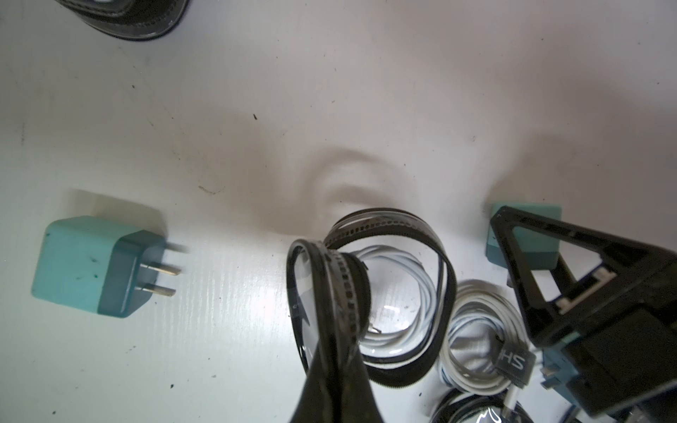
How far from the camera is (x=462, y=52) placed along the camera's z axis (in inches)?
6.45

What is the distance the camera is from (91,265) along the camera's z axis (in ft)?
0.388

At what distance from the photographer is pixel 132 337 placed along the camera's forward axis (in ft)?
0.489

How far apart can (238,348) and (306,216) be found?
97 mm

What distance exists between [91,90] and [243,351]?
0.172 metres

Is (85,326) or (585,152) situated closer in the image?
(85,326)

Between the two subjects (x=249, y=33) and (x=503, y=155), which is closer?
(x=249, y=33)

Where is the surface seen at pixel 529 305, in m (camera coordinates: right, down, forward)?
(0.107, 0.050, 0.132)

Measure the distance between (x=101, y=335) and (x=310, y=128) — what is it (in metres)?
0.177

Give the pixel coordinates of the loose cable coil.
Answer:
(472,329)

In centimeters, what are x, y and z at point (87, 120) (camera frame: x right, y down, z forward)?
(-13.9, -4.7, 13.1)

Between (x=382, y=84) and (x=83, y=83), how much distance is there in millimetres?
172

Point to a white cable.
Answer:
[421, 285]

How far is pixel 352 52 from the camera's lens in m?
0.151

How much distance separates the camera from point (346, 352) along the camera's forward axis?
0.073 metres

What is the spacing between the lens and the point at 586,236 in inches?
5.44

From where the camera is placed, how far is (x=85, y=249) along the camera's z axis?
117mm

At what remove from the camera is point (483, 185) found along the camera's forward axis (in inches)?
7.04

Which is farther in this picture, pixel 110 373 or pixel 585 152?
pixel 585 152

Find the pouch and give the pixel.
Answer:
(384,219)
